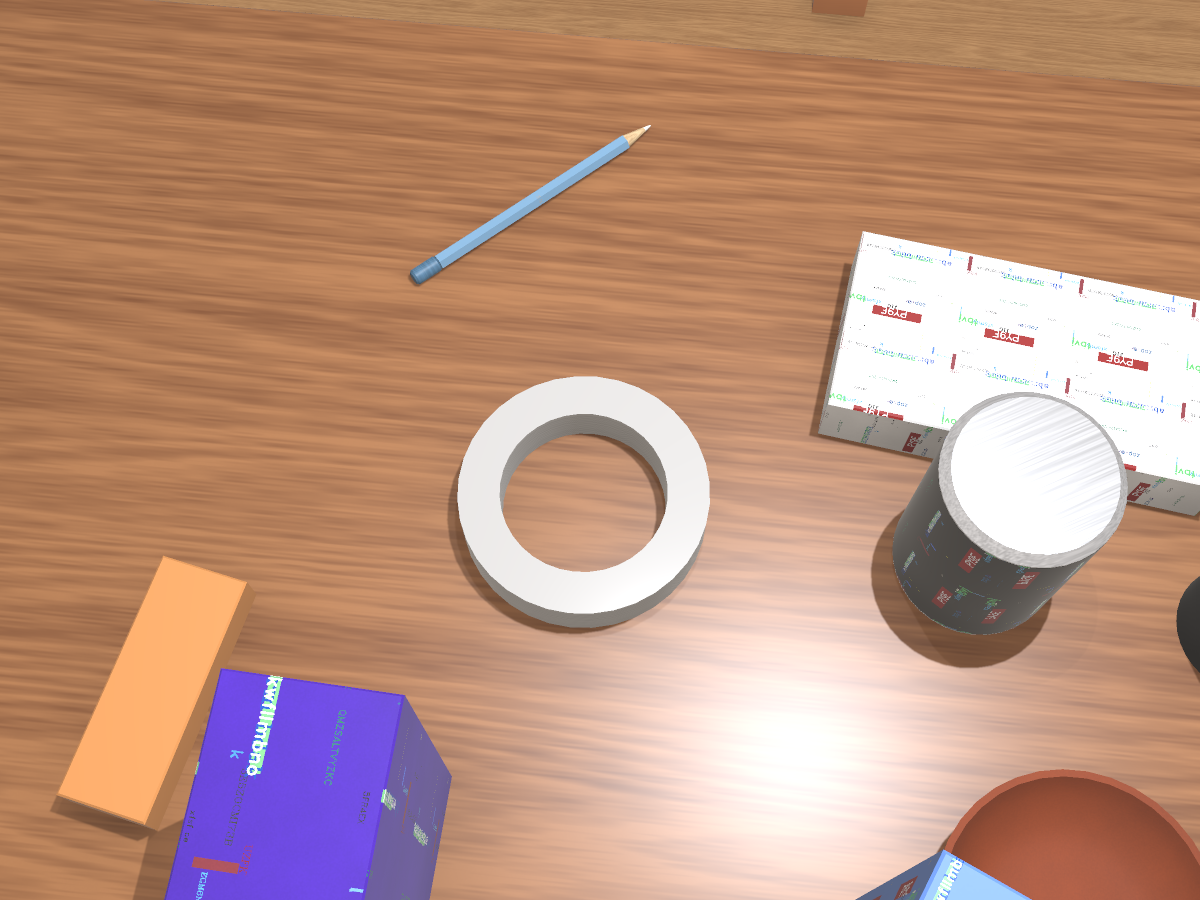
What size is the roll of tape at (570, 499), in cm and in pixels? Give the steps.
Actual size ≈ 11.3 cm
Edge pixels: (459, 479), (705, 524)
Size in pixels = √((705 − 459)² + (524 − 479)²) = 250 px
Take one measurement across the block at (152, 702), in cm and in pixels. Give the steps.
Actual size ≈ 11.0 cm
Edge pixels: (106, 813), (208, 570)
Size in pixels = √((208 − 106)² + (813 − 570)²) = 264 px
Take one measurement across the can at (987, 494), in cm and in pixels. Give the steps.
Actual size ≈ 7.2 cm
Edge pixels: (940, 447), (1070, 577)
Size in pixels = √((1070 − 940)² + (577 − 447)²) = 184 px
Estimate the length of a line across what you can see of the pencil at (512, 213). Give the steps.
Actual size ≈ 14.8 cm
Edge pixels: (412, 278), (650, 125)
Size in pixels = √((650 − 412)² + (278 − 125)²) = 283 px
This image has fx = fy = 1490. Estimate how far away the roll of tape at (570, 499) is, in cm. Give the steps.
Distance = focal length × actual size ÷ size in pixels = 1490 × 11.3 ÷ 250 = 67.3 cm
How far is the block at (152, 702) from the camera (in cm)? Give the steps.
Distance = focal length × actual size ÷ size in pixels = 1490 × 11.0 ÷ 264 = 62.1 cm
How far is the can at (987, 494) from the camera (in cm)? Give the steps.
Distance = focal length × actual size ÷ size in pixels = 1490 × 7.2 ÷ 184 = 58.3 cm
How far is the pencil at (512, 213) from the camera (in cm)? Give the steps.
Distance = focal length × actual size ÷ size in pixels = 1490 × 14.8 ÷ 283 = 77.9 cm
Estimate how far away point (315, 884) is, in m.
0.473
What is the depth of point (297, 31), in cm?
79.5
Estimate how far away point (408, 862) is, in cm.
55.5
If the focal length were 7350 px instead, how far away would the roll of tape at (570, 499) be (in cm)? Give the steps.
Distance = focal length × actual size ÷ size in pixels = 7350 × 11.3 ÷ 250 = 332.2 cm
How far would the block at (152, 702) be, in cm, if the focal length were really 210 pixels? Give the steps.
Distance = focal length × actual size ÷ size in pixels = 210 × 11.0 ÷ 264 = 8.8 cm
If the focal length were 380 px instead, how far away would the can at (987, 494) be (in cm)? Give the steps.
Distance = focal length × actual size ÷ size in pixels = 380 × 7.2 ÷ 184 = 14.9 cm
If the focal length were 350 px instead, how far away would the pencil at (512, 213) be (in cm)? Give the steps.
Distance = focal length × actual size ÷ size in pixels = 350 × 14.8 ÷ 283 = 18.3 cm
